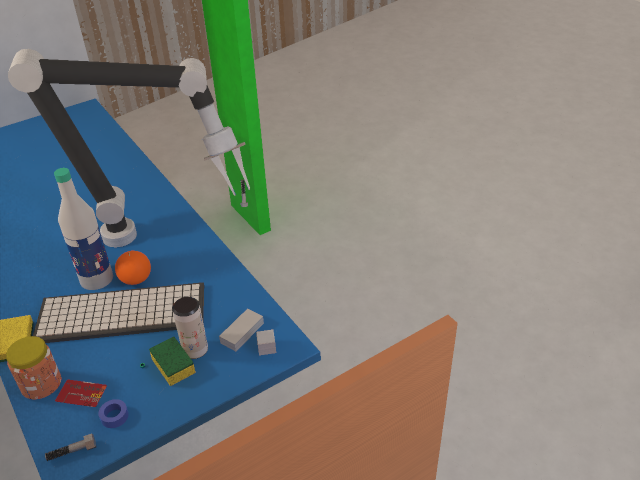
Tell me if the cube near (266,342) is nearer to the camera than 0.8 meters.
[A] No [B] Yes
[A] No
In this picture, how far from the camera is the block near (241,329)?
[A] 0.82 meters [B] 1.45 meters
[B] 1.45 meters
Measured from the camera, is the surface at (115,415) farther than the surface at (130,234)?
[A] No [B] Yes
[A] No
The sponge near (172,361) — depth?
[A] 0.78 meters [B] 1.37 meters
[B] 1.37 meters
How far is the jar near (33,367) from where the picture was taken?
[A] 1.30 meters [B] 2.14 meters
[A] 1.30 meters
Need depth of the surface at (44,301) from the camera.
[A] 0.79 meters [B] 1.54 meters [C] 0.40 meters
[B] 1.54 meters
